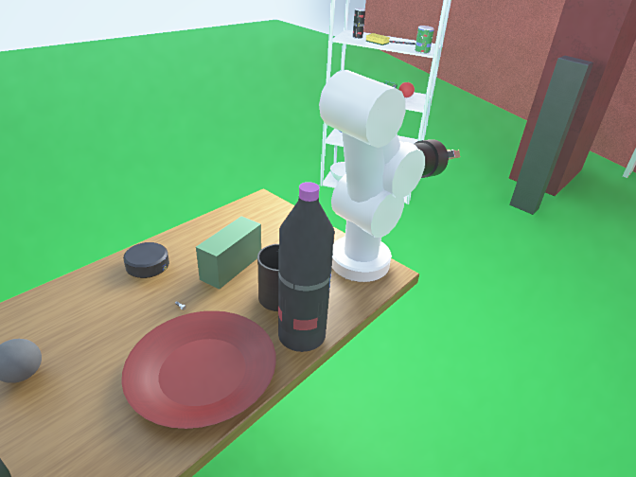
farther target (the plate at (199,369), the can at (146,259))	The can.
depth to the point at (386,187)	0.904 meters.
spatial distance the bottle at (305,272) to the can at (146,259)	0.406 meters.
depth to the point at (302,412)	1.515 meters.
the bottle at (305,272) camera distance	0.741 meters.
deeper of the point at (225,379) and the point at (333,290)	The point at (333,290).
